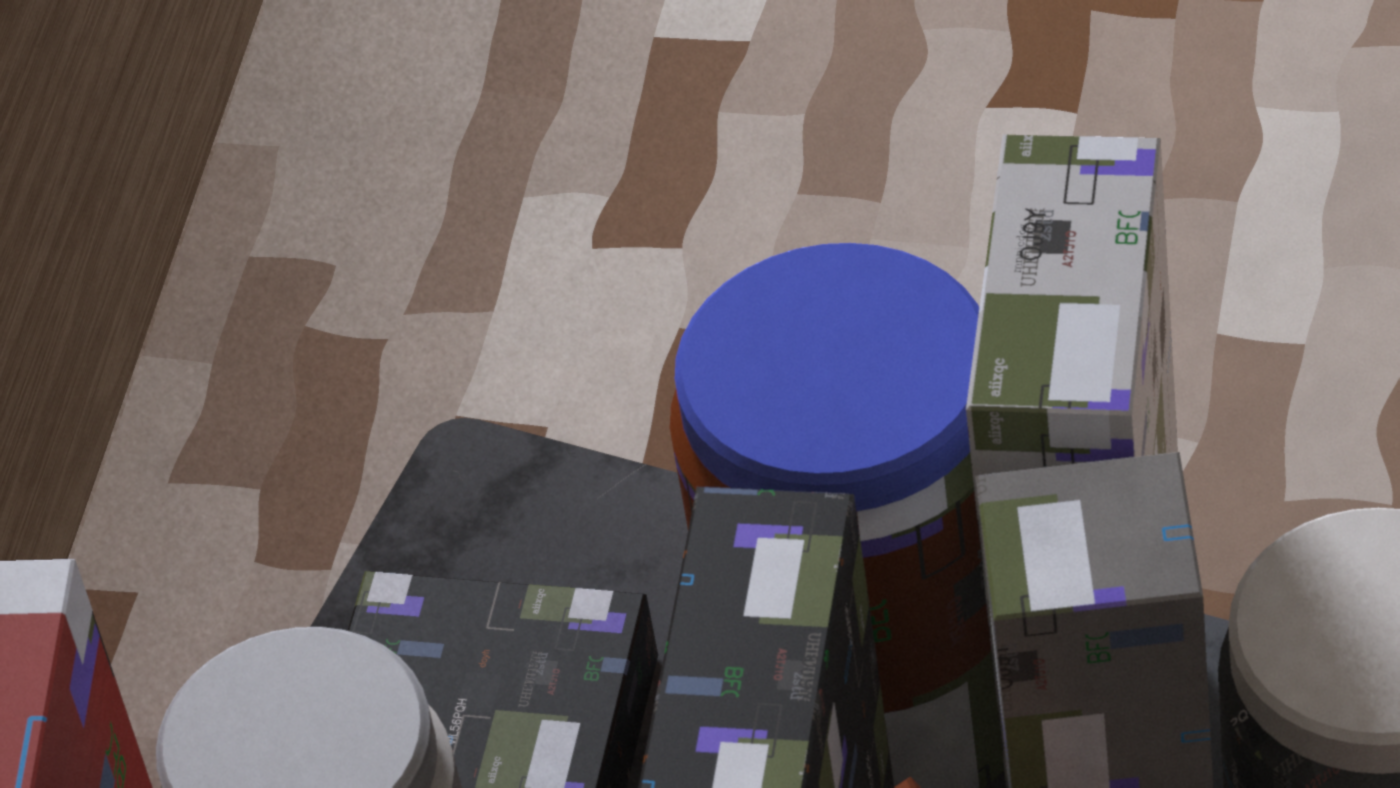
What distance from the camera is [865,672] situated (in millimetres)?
1093

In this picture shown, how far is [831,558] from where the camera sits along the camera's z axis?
105.2 cm

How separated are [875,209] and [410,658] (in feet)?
0.705

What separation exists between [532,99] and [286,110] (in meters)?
0.074

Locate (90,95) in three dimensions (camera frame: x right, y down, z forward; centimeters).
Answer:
(-27.9, -13.6, 216.2)

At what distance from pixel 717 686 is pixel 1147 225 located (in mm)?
151

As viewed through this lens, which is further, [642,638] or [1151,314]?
[642,638]

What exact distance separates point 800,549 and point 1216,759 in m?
0.209

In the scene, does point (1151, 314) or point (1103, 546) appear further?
point (1151, 314)

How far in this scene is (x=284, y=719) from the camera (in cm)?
109.4

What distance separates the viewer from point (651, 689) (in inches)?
49.44

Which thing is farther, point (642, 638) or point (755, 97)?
point (755, 97)

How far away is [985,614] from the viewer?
116.8 centimetres

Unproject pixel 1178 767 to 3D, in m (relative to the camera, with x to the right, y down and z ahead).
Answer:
(0.107, 0.083, 1.056)

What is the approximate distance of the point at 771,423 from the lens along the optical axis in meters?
1.125

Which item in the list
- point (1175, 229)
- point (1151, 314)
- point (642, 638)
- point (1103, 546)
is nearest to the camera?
point (1103, 546)

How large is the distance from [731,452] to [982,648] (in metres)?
0.097

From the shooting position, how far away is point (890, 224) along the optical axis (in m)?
1.355

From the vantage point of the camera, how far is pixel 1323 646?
109.9 cm

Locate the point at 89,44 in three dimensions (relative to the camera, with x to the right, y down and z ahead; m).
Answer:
(-0.278, -0.159, 2.156)

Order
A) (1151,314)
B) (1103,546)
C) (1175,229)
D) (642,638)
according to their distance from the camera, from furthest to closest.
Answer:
(1175,229), (642,638), (1151,314), (1103,546)

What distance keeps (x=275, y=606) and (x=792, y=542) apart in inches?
10.67

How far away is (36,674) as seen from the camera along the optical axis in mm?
1085
